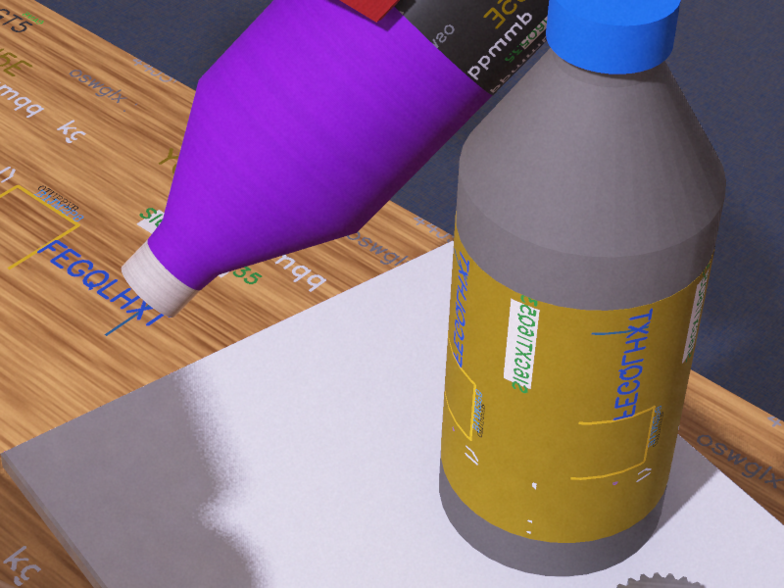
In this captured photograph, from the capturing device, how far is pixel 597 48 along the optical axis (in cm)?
38.1

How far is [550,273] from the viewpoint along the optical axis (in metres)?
0.404

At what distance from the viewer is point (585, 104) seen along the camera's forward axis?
391mm

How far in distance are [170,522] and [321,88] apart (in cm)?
20.3

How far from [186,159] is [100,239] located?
362 millimetres

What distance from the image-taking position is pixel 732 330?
1988 mm

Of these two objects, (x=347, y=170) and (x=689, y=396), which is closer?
(x=347, y=170)

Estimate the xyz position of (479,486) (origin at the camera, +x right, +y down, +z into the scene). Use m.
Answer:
(0.024, 0.053, 0.466)

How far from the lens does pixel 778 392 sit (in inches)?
75.33

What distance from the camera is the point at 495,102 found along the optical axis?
2320 mm

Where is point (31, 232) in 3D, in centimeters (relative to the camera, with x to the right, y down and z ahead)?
(-21.7, -3.7, 101.3)

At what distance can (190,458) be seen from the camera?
508 mm

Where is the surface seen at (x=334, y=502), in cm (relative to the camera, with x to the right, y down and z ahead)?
(-1.7, 6.1, 49.6)

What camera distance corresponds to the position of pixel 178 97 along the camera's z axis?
1.119 metres

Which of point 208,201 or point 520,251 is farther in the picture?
point 208,201

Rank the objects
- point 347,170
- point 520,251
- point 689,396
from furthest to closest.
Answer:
1. point 689,396
2. point 347,170
3. point 520,251

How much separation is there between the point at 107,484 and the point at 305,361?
0.256ft

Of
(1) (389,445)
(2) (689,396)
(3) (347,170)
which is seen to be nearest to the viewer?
(1) (389,445)

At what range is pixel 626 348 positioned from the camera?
41.9 cm

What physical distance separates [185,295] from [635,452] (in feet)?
0.916

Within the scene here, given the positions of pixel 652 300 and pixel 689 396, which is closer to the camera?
pixel 652 300

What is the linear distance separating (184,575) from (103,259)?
0.543 meters

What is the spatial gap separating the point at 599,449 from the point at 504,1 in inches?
9.18
